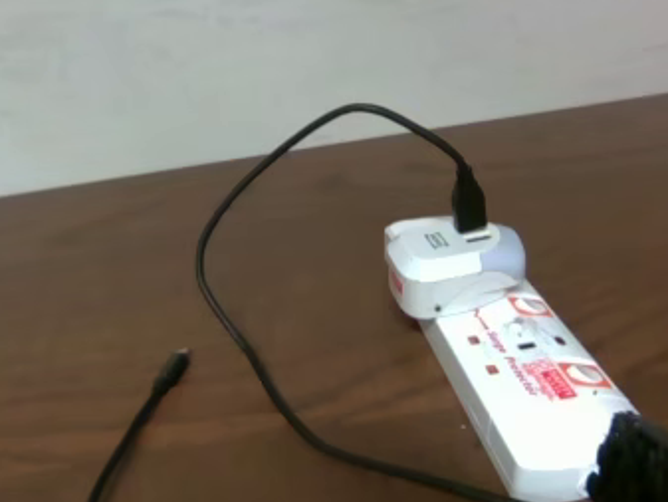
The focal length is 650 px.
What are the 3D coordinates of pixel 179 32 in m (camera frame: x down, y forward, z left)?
(-0.188, 0.543, 0.134)

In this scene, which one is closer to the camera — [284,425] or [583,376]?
[583,376]

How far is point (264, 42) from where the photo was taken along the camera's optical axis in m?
0.561

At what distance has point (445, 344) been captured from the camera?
33.9 centimetres

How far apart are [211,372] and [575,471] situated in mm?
190

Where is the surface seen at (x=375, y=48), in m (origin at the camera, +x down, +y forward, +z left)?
(-0.180, 0.583, -0.035)

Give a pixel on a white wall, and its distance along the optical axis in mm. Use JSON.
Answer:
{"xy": [221, 42], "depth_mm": 553}

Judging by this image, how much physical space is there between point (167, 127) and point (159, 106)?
2.2 centimetres

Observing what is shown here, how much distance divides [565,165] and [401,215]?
0.487 ft

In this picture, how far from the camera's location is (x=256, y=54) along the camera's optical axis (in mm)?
565

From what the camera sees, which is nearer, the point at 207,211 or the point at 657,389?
the point at 657,389

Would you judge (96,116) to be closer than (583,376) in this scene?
No

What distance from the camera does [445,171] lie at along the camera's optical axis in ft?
1.801

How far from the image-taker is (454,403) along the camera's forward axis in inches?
12.93

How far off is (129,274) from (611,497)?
40.2 centimetres

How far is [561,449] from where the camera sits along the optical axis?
0.271m

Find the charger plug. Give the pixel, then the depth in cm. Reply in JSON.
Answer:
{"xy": [450, 262], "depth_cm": 33.8}

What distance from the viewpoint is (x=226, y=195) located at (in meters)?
0.545

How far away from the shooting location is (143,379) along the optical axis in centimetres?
35.5
